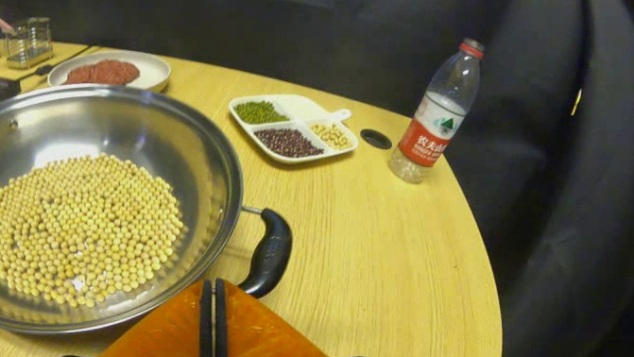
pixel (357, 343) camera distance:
8.2 inches
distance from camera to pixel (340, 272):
10.2 inches
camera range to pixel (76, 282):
5.8 inches
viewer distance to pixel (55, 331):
3.3 inches
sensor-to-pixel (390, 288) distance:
10.3 inches
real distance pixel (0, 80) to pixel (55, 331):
15.6 inches
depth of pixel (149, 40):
20.5 inches
